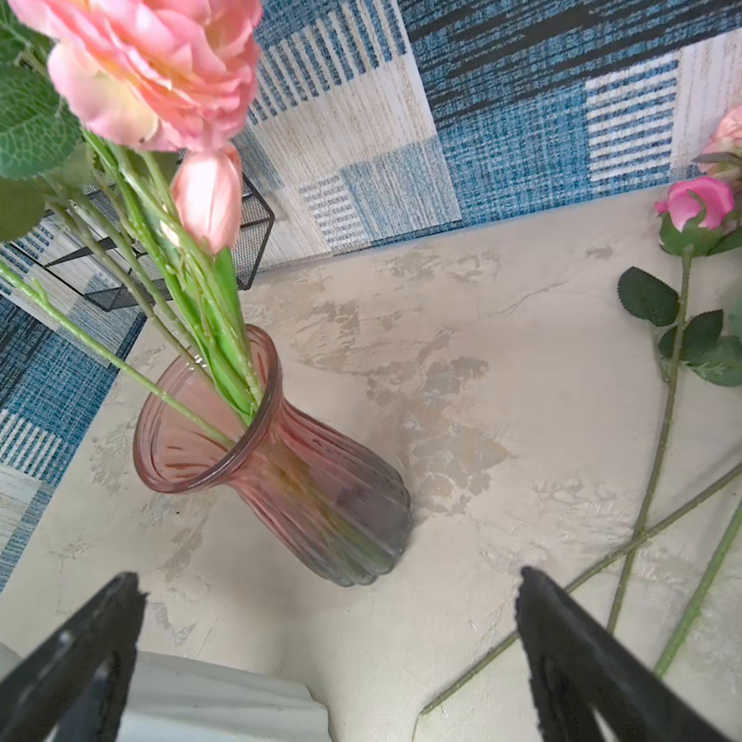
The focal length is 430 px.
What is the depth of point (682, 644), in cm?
24.8
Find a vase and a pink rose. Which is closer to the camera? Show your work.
Vase: pixel (318, 486), depth ≈ 27.3 cm
Pink rose: pixel (154, 56), depth ≈ 11.6 cm
Comparison: 11.6 < 27.3
Closer to the camera: pink rose
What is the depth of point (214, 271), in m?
0.194
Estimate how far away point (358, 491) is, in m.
0.301
